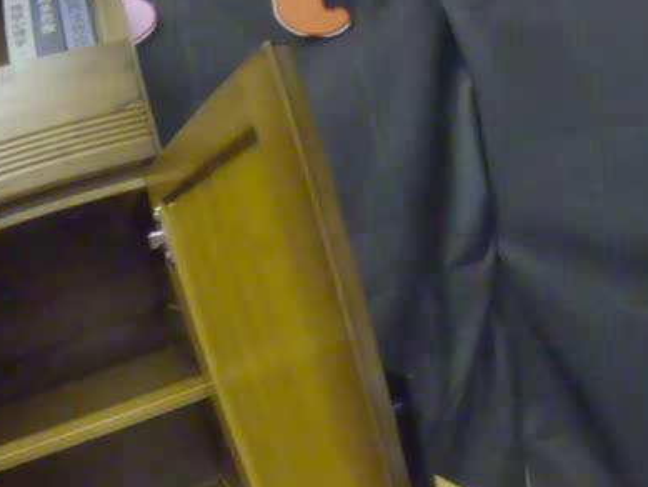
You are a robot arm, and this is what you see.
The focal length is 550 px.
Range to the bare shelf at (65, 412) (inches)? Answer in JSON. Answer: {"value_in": 18.9}
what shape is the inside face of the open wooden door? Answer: a tall rectangle
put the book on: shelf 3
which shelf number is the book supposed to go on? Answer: shelf 3
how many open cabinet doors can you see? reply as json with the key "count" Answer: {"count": 1}
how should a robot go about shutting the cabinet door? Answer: push it gently, swinging it on its hinge
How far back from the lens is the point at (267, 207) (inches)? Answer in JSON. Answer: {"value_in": 10.0}
